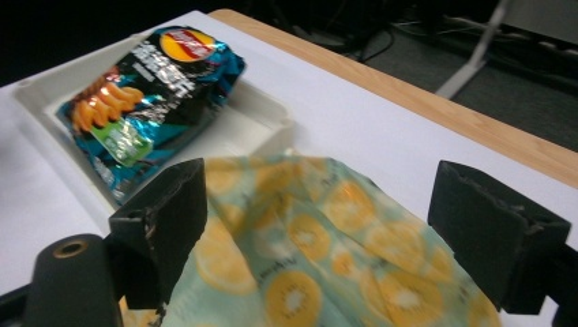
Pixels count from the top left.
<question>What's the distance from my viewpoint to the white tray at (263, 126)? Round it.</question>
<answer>about 15 inches</answer>
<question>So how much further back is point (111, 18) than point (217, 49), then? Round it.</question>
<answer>about 35 inches</answer>
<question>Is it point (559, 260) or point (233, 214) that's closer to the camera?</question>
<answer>point (559, 260)</answer>
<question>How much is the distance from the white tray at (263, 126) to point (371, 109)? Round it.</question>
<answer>about 6 inches</answer>
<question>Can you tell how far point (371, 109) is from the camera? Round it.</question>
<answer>about 16 inches</answer>
